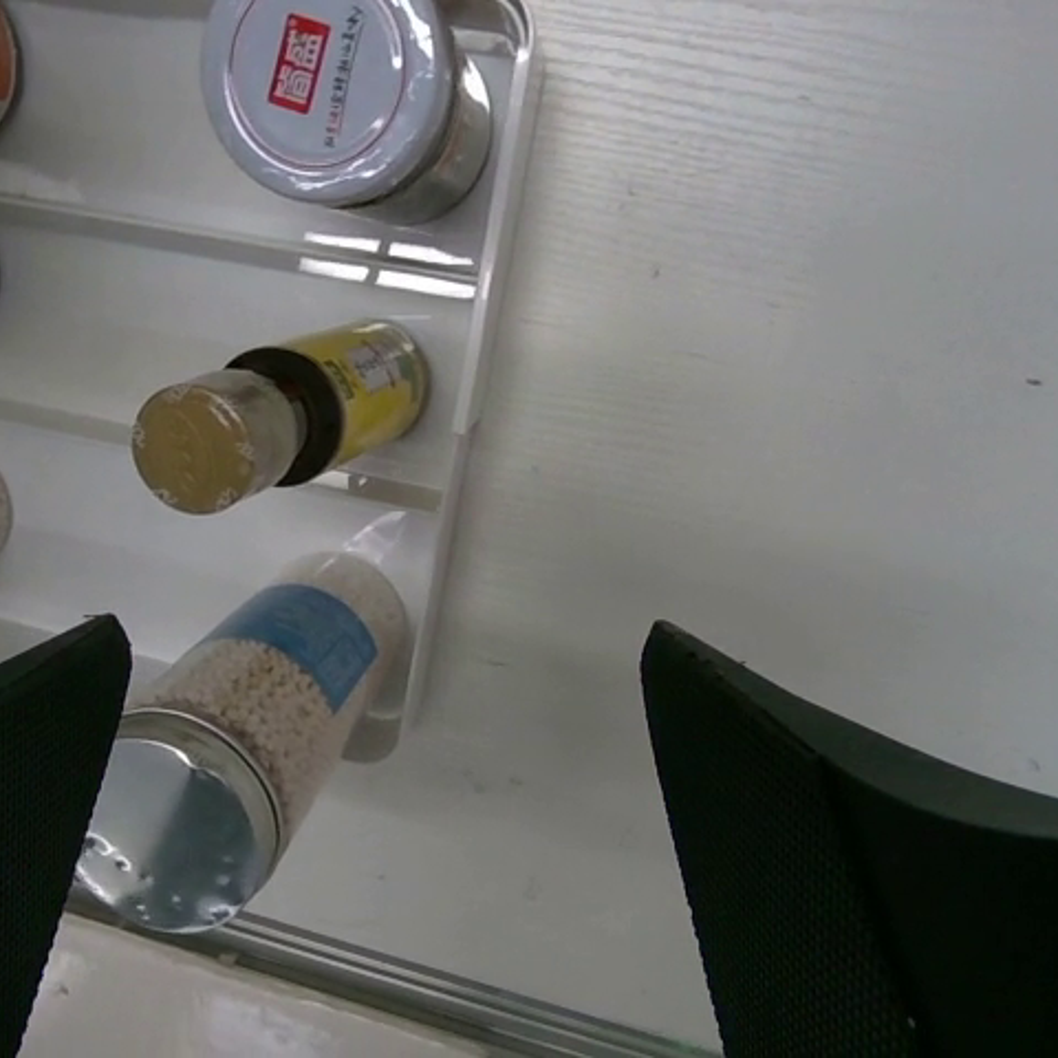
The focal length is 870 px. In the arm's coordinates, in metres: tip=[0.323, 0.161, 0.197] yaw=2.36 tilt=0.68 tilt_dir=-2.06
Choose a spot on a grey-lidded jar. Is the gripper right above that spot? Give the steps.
Grey-lidded jar: pixel (347, 104)
Where the gripper would land: (518, 470)
Error right in the image ~ -0.032 m
Error up in the image ~ 0.105 m
Image right, in the arm's axes = (cos(yaw), sin(yaw)) = (cos(2.36), sin(2.36)) = (-0.710, 0.704)
Image up, in the arm's axes = (-sin(yaw), cos(yaw)) = (-0.704, -0.710)
Move = error right * image right + error up * image up = -0.032 * (-0.710, 0.704) + 0.105 * (-0.704, -0.710) = (-0.051, -0.097) m
New position = tip + move = (0.323, 0.161) + (-0.051, -0.097) = (0.272, 0.064) m
Length of the move = sqrt((-0.051)**2 + (-0.097)**2) = 0.110 m
Lined up (within 0.02 m)? 0.110 >= 0.02, so no
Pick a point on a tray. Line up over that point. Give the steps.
Tray: pixel (150, 263)
Where the gripper would land: (518, 470)
Error right in the image ~ -0.142 m
Error up in the image ~ 0.076 m
Image right, in the arm's axes = (cos(yaw), sin(yaw)) = (cos(2.36), sin(2.36)) = (-0.710, 0.704)
Image up, in the arm's axes = (-sin(yaw), cos(yaw)) = (-0.704, -0.710)
Move = error right * image right + error up * image up = -0.142 * (-0.710, 0.704) + 0.076 * (-0.704, -0.710) = (0.047, -0.154) m
New position = tip + move = (0.323, 0.161) + (0.047, -0.154) = (0.370, 0.007) m
Length of the move = sqrt(0.047**2 + (-0.154)**2) = 0.161 m
Lined up already (within 0.02 m)? 0.161 >= 0.02, so no
